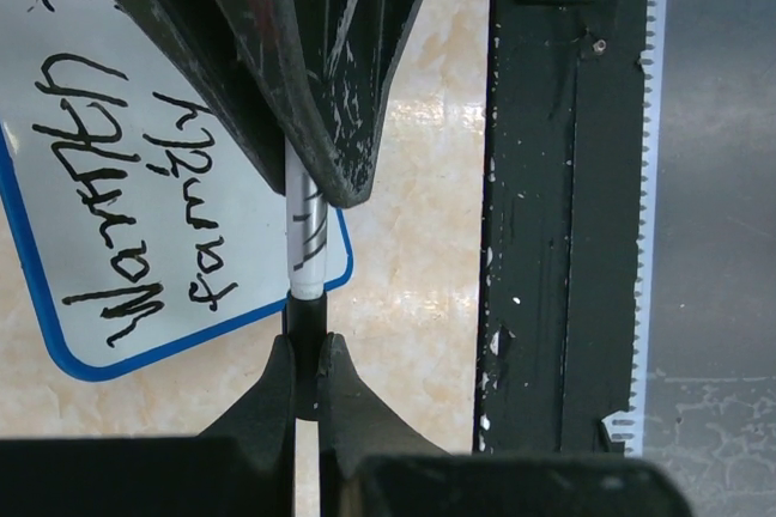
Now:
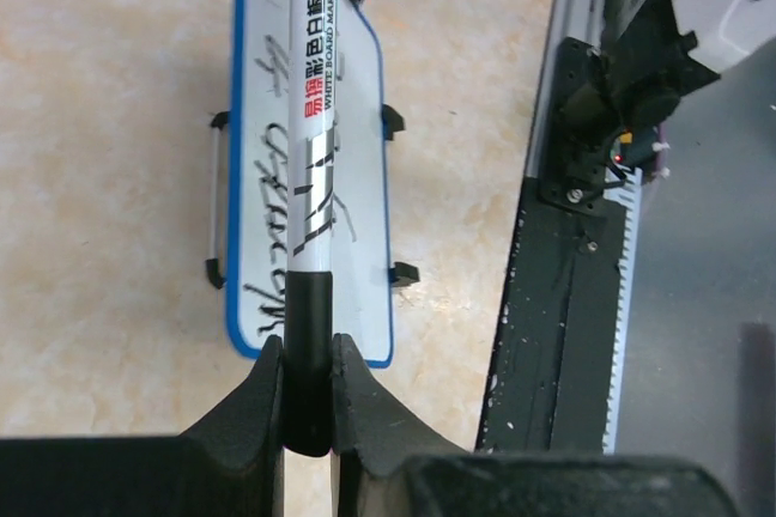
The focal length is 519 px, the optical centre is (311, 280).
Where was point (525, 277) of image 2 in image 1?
[511, 113]
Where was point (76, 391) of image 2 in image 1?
[31, 385]
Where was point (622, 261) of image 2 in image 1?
[645, 53]
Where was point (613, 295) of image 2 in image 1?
[636, 102]
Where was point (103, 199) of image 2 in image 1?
out of view
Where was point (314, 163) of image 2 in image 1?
moved
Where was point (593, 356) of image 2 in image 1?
[614, 191]
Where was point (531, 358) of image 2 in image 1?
[532, 215]
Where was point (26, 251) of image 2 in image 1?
out of view
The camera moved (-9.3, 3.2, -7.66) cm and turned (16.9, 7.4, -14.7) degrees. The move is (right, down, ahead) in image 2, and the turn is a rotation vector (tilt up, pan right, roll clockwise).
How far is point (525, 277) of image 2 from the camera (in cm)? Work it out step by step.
In image 1: (511, 113)
Lens distortion: small
Corrected for the turn = (511, 113) rotated by (-16.9, -7.4, 14.7) degrees = (446, 317)
Shift in x = 446 - 525 = -79 px
Pixels from centre = 446 - 311 = 135 px
Depth = (focal length × move right - pixels from centre × move ahead) / shift = (519 × (-9.3) - 135 × (-7.66)) / (-79) = (-4826.7 - (-1034.1)) / (-79) = -3792.6 / (-79) = 48.0 cm
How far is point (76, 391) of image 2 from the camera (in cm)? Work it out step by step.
In image 1: (31, 385)
Lens distortion: small
Corrected for the turn = (31, 385) rotated by (-16.9, -7.4, 14.7) degrees = (-138, 473)
Shift in x = -138 - 76 = -214 px
Pixels from centre = -138 - 311 = -449 px
Depth = (focal length × move right - pixels from centre × move ahead) / shift = (519 × (-9.3) - (-449) × (-7.66)) / (-214) = (-4826.7 - 3439.34) / (-214) = -8266.04 / (-214) = 38.6 cm
